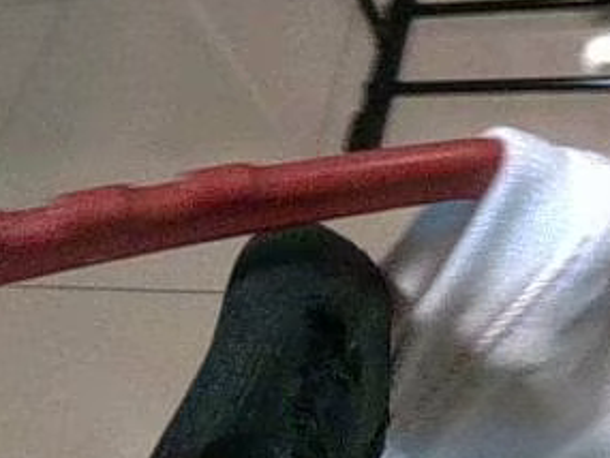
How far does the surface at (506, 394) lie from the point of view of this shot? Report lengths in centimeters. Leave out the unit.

9.9

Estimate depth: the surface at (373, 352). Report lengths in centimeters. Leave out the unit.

7.7

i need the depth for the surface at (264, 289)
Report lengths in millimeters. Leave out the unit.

77

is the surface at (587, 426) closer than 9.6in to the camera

Yes

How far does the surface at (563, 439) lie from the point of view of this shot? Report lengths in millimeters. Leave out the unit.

107

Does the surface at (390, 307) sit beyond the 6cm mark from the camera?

Yes

